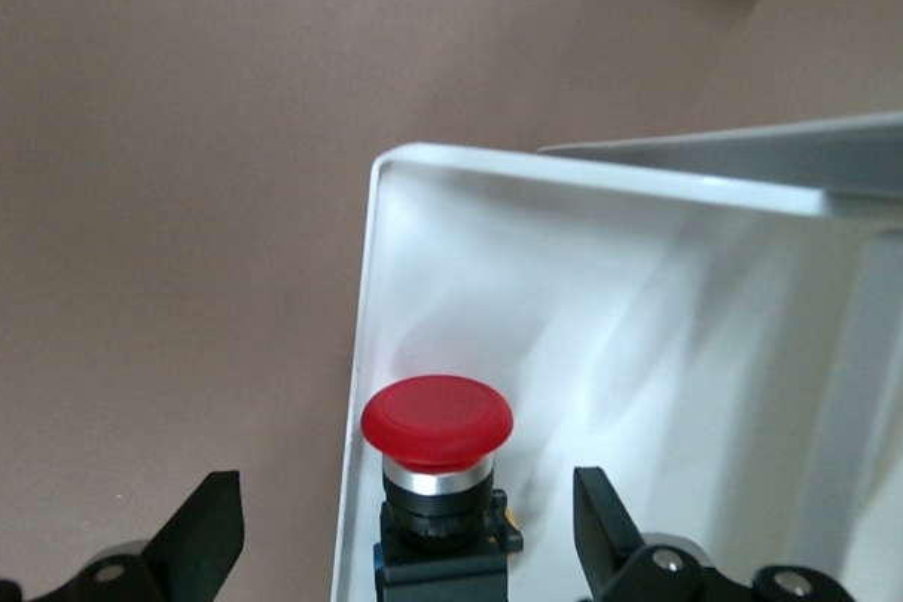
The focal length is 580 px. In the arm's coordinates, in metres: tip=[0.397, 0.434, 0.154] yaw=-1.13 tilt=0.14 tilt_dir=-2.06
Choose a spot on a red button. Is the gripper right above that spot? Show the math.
Red button: pixel (436, 436)
Spot straight below the gripper: (407, 480)
Error right in the picture ≈ 0.007 m
Error up in the picture ≈ 0.025 m
Picture right, in the arm's axes = (cos(yaw), sin(yaw)) = (cos(-1.13), sin(-1.13)) = (0.427, -0.904)
Picture up, in the arm's axes = (-sin(yaw), cos(yaw)) = (0.904, 0.427)
Move = error right × picture right + error up × picture up = 0.007 × (0.427, -0.904) + 0.025 × (0.904, 0.427) = (0.026, 0.004) m
Goal = tip + move = (0.397, 0.434) + (0.026, 0.004) = (0.423, 0.438) m
Distance to move = √(0.026² + 0.004²) = 0.026 m
Lined up (within 0.02 m)? 0.026 ≥ 0.02, so no
